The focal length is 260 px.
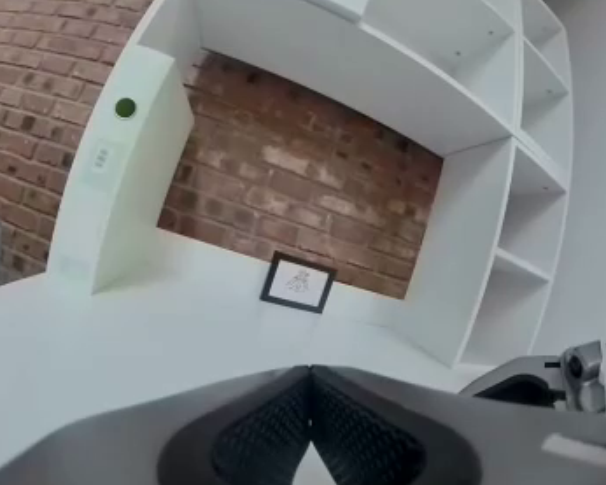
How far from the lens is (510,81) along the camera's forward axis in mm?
465

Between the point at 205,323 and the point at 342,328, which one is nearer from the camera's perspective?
the point at 205,323

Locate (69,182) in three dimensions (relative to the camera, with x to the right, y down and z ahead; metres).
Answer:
(-0.288, -0.072, 0.261)

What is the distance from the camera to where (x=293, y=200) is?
0.67 meters

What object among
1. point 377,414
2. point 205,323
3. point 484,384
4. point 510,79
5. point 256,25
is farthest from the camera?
point 510,79

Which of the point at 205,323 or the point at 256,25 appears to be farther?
the point at 256,25

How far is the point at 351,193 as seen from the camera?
0.70 metres

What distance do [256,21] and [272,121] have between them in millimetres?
254

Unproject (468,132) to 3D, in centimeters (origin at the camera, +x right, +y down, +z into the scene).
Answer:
(38.1, -25.5, 51.9)

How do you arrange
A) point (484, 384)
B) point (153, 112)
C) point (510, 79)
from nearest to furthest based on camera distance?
point (484, 384)
point (153, 112)
point (510, 79)

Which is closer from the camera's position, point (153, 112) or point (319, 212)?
point (153, 112)

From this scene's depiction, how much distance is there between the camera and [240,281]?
1.862ft

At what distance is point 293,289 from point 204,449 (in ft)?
1.75

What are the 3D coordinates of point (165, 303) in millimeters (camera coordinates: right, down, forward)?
(-204, 91, 364)

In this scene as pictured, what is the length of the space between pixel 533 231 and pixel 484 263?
32.1 centimetres

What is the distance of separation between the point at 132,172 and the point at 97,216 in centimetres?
7.1

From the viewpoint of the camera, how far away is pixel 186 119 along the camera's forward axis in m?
0.45

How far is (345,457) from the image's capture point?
2.94 inches

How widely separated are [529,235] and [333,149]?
610 mm

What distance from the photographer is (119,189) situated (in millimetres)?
285

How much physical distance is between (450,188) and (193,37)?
69.5cm

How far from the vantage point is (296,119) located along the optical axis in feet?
2.12

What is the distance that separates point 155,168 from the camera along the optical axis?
0.39 m
